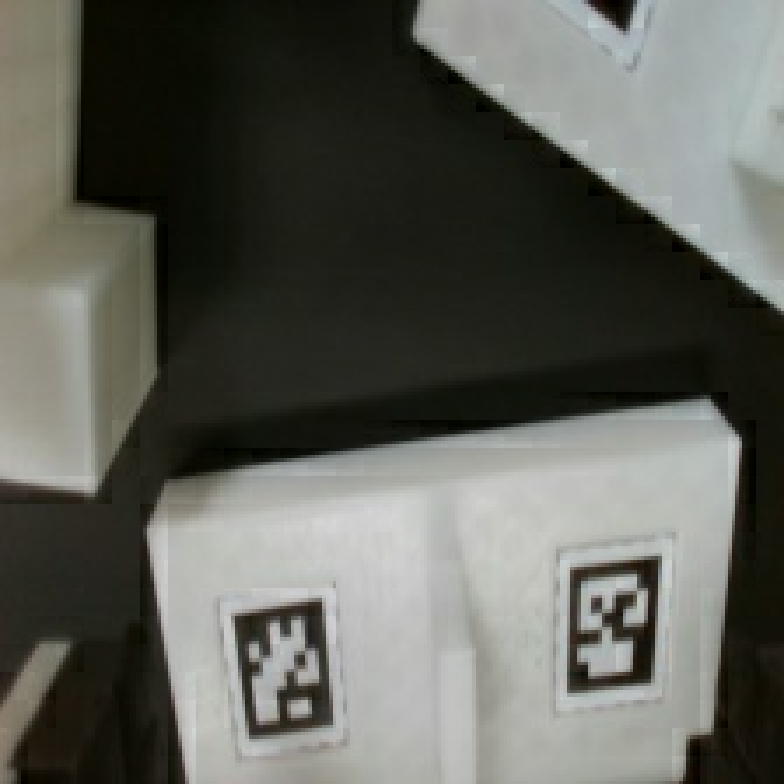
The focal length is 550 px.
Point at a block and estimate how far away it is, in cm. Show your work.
Position in the image: (551, 593)
Opposite edges: (169, 663), (727, 585)
Size in pixels = √((727 − 169)² + (663 − 585)²) = 563 px
True size ≈ 12.5 cm
Distance from the camera = focal length × true size / size in pixels = 550 × 12.5 / 563 = 12.2 cm
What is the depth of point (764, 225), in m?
0.10
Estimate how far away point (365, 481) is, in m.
0.12
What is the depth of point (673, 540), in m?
0.12
